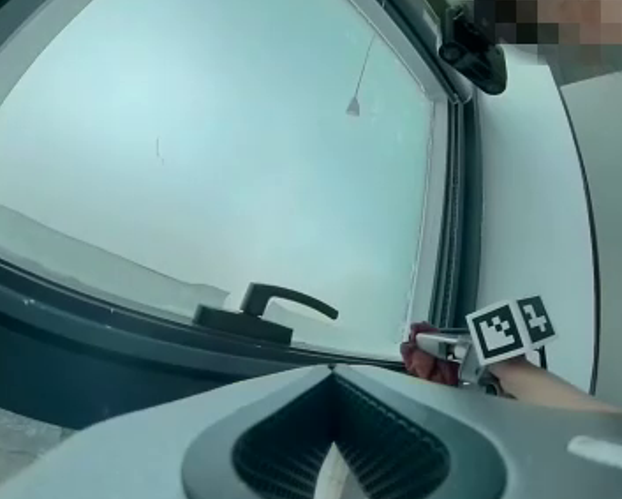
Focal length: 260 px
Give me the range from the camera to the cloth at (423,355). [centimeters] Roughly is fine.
Depth: 38 cm.
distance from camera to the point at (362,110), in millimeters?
The camera is 486 mm from the point at (362,110).
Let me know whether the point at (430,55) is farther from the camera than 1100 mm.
no
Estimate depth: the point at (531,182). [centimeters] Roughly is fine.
That's 52 cm.
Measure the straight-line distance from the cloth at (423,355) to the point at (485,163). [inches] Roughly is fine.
Approximately 22 in.
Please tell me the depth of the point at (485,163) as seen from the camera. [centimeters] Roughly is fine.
Looks like 62 cm.
